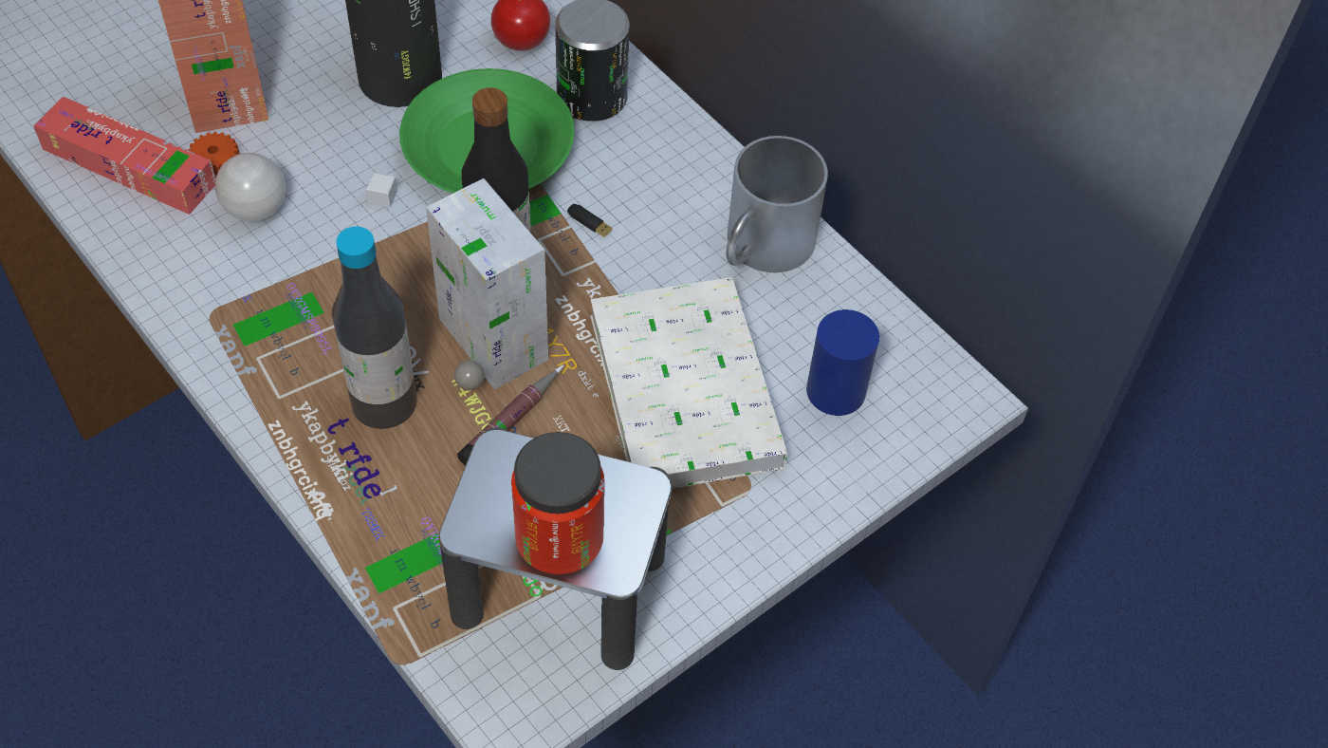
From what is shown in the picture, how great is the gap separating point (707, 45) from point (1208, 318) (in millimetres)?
1125

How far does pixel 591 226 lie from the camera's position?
1641mm

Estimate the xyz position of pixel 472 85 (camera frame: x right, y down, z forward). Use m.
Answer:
(-0.199, -0.299, 1.731)

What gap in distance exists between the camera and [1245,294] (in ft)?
8.898

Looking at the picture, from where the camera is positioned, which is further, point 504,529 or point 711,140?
point 711,140

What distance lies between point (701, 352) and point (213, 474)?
45.66 inches

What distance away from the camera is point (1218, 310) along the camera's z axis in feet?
8.829

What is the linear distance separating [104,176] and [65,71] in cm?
16.0

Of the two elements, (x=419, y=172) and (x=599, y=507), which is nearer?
(x=599, y=507)

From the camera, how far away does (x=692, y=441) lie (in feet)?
4.853

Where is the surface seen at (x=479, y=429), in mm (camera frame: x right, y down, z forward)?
(-167, 50, 1510)

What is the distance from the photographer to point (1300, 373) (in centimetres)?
262.6

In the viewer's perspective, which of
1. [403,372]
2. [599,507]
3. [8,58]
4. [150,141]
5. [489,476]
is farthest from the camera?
[8,58]

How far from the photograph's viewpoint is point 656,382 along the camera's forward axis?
1.514 metres

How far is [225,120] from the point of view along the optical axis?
1.698m

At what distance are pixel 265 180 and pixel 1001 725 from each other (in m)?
1.266

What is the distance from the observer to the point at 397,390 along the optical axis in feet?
4.817
